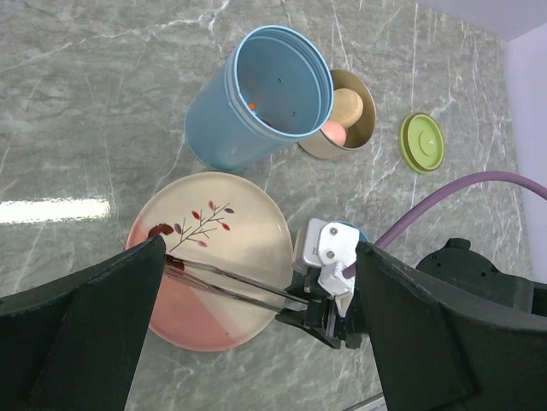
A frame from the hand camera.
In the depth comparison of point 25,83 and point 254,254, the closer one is point 25,83.
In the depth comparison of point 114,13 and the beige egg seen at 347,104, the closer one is point 114,13.
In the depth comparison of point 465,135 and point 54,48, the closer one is point 54,48.
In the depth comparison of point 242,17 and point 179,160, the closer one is point 179,160.
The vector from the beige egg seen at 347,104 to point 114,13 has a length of 31.5 cm.
